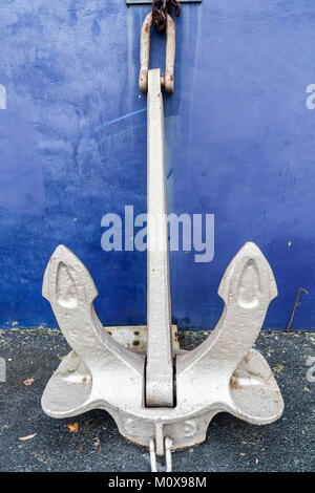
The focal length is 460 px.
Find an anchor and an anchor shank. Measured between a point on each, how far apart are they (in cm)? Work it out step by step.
Anchor: at (162, 371), depth ≈ 167.4 cm
Anchor shank: at (159, 258), depth ≈ 169.6 cm
Gap across the image ≈ 41.3 cm
Depth gap = 169.6 - 167.4 = 2.2 cm
Distance = sqrt(gap across the image^2 + depth gap^2) = sqrt(41.3^2 + 2.2^2) = 41.4 cm
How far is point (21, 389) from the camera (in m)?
2.10
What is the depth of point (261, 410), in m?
1.66
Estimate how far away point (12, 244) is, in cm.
237.3
